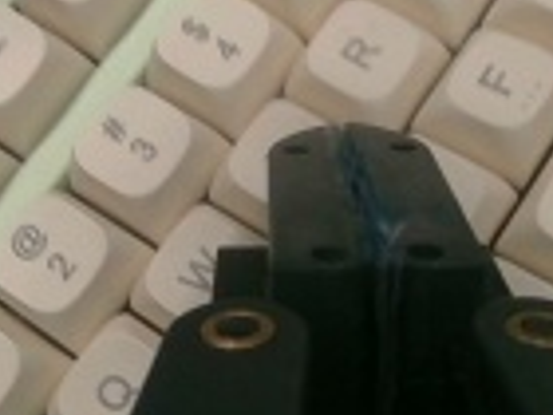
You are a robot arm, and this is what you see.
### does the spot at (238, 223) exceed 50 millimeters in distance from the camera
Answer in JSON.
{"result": true}

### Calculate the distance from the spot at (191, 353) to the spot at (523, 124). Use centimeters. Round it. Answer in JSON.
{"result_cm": 6}

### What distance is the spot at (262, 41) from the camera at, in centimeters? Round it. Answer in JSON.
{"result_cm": 12}

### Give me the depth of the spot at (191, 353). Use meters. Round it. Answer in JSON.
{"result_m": 0.07}

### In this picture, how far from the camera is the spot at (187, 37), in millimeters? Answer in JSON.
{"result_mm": 122}

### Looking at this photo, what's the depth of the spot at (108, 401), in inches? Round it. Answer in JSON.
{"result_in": 4}

